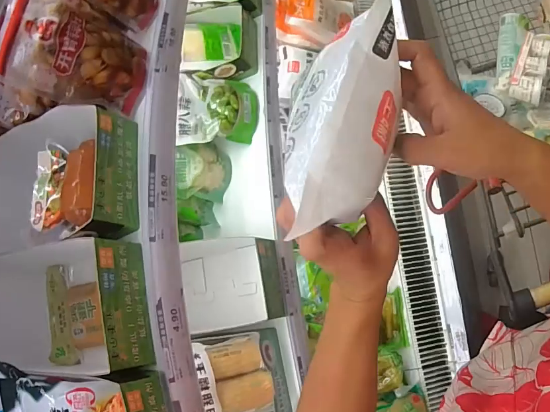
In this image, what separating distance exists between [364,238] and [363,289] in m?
0.050

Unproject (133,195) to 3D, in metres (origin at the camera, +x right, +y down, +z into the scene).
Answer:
(-0.167, -0.012, 0.455)

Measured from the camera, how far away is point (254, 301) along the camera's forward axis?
71.5 centimetres

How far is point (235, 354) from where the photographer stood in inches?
23.94

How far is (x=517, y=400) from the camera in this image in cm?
27.0

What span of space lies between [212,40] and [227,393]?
0.638 meters

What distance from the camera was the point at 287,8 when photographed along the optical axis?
998 mm

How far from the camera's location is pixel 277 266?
2.258 feet

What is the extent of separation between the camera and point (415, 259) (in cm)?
95.4

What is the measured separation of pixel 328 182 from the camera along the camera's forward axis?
8.65 inches

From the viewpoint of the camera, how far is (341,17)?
105.0 cm

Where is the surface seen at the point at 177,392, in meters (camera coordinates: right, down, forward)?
(-0.119, 0.194, 0.406)

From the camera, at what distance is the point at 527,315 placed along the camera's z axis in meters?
0.389

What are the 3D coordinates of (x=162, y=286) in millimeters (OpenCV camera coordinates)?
(-128, 84, 434)

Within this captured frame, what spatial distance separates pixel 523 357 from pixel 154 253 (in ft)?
1.319
